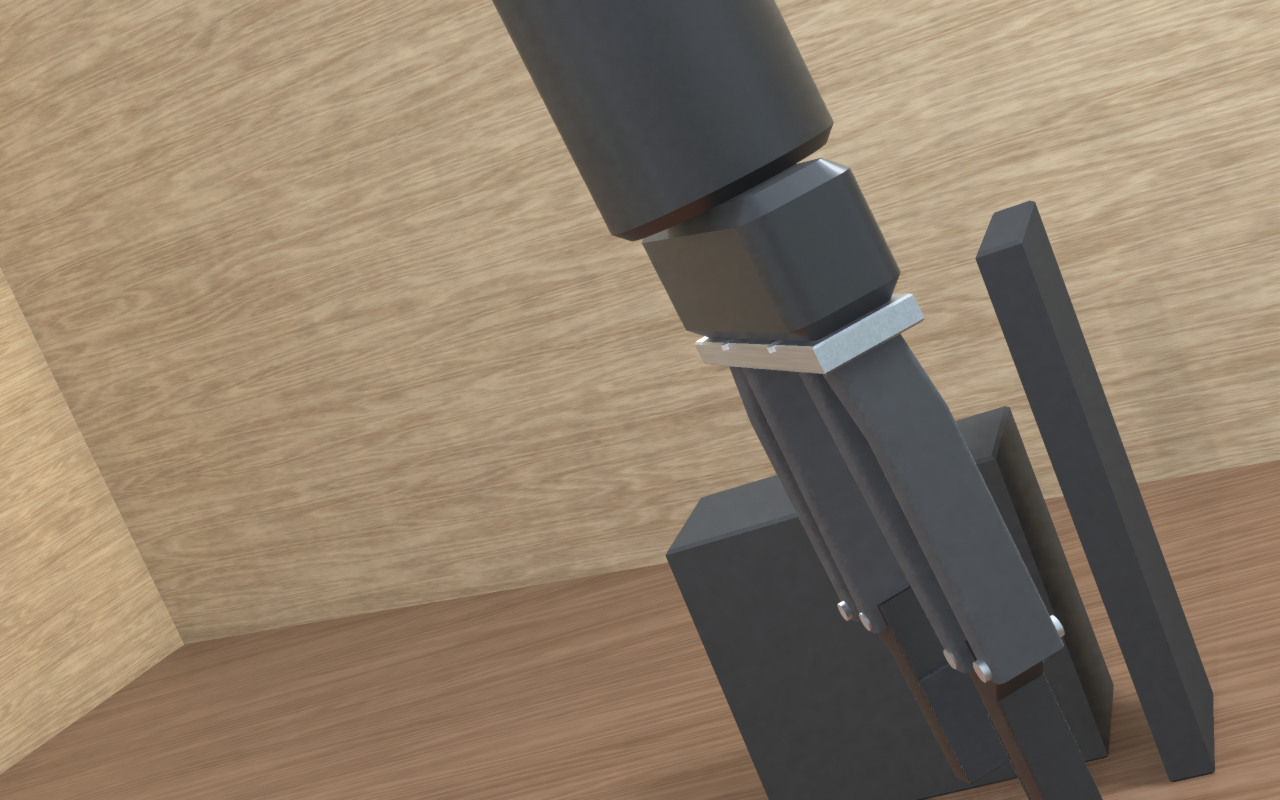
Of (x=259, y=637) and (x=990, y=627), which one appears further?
(x=259, y=637)

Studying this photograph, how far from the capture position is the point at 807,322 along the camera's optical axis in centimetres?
36.6

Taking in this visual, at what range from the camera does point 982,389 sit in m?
2.97

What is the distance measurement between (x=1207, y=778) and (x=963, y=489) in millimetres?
1771

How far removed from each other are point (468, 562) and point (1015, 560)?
3366mm

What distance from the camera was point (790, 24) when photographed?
2.90 metres

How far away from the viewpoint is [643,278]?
322.4 cm

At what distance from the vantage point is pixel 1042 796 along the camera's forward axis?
0.40m

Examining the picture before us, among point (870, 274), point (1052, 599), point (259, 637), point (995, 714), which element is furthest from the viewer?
point (259, 637)

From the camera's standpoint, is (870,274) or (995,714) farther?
(995,714)

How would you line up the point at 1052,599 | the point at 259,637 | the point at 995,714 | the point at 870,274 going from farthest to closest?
the point at 259,637
the point at 1052,599
the point at 995,714
the point at 870,274

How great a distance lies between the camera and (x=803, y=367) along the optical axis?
14.86 inches

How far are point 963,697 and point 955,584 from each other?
77 millimetres

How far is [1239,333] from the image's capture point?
272.5 cm

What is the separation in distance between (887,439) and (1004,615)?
0.04 m

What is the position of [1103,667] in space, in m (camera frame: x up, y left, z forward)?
(-0.313, -0.543, 2.272)

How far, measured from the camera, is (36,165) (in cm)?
389.3

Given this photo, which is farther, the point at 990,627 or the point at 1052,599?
the point at 1052,599

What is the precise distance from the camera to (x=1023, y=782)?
0.40 metres

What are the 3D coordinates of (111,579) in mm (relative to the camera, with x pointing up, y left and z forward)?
(-384, 1132, 4152)

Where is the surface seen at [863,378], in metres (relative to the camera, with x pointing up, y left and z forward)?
(0.004, -0.043, 0.372)
